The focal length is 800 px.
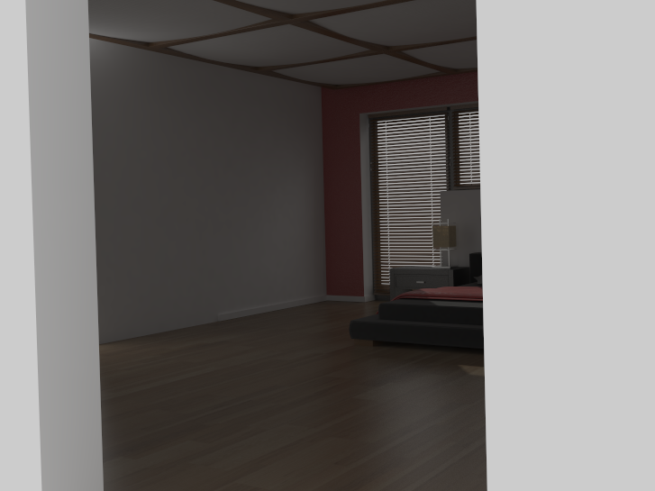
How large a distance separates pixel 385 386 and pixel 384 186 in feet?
15.0

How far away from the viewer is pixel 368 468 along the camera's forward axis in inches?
124

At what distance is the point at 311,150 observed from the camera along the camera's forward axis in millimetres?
8942

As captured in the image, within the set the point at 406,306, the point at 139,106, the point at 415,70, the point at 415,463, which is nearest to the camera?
the point at 415,463

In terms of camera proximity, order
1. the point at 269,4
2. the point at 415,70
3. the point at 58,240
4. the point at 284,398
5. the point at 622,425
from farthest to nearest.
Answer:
the point at 415,70, the point at 269,4, the point at 284,398, the point at 58,240, the point at 622,425

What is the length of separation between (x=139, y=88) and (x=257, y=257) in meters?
2.18

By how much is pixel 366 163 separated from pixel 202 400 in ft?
16.6

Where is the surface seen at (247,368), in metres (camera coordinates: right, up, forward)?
(-0.52, -0.81, 5.23)

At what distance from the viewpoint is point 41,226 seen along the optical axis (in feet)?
6.68

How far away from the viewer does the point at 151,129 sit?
22.6ft

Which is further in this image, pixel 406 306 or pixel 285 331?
pixel 285 331

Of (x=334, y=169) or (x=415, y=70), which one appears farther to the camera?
(x=334, y=169)

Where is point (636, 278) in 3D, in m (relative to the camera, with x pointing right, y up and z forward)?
(0.47, -0.05, 1.23)

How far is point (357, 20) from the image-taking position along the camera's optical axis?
18.4ft

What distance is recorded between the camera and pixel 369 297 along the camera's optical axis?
29.6 ft

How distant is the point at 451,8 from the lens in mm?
5328

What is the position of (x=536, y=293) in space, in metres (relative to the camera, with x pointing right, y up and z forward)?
(0.34, -0.08, 1.31)

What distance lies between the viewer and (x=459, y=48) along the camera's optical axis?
6.65 metres

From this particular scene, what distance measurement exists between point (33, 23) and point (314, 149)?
704 cm

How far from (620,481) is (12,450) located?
1.55m

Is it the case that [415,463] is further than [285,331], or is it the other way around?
[285,331]

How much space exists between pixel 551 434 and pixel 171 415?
119 inches

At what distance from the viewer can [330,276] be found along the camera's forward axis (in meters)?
9.17
